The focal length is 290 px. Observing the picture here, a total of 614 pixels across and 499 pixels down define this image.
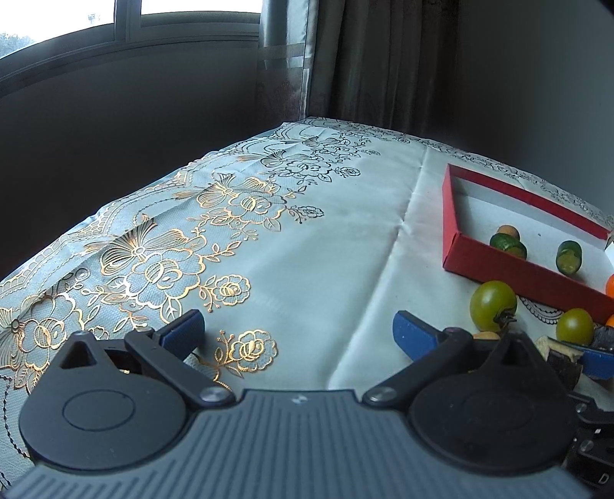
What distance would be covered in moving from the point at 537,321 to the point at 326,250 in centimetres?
17.9

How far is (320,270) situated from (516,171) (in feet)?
1.813

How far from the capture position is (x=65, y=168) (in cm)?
49.1

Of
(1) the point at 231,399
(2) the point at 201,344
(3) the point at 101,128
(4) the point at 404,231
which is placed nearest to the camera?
(1) the point at 231,399

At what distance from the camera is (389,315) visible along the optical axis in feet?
0.541

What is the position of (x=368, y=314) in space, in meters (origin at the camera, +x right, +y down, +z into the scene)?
(0.042, 0.043, 0.165)

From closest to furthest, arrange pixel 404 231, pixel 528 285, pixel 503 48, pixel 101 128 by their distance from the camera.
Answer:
pixel 528 285 → pixel 404 231 → pixel 101 128 → pixel 503 48

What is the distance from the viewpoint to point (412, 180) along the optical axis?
13.54 inches

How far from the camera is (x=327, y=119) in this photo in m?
0.627

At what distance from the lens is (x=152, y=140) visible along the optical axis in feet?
2.003

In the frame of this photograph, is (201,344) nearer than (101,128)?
Yes

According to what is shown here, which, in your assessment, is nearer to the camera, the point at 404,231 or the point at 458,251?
the point at 458,251

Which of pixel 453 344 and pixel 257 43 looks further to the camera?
pixel 257 43

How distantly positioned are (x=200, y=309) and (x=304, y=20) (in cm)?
67.5

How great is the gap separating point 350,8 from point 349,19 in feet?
0.105

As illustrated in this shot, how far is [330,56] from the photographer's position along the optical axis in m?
0.588

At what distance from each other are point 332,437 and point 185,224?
220 millimetres

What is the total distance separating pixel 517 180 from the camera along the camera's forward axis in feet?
1.346

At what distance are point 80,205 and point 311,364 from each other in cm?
71.6

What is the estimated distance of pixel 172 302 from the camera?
0.527 feet

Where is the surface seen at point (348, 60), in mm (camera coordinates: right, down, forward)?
(122, -457, 602)

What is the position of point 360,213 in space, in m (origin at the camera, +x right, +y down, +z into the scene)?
(0.057, -0.028, 0.264)

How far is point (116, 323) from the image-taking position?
142 mm
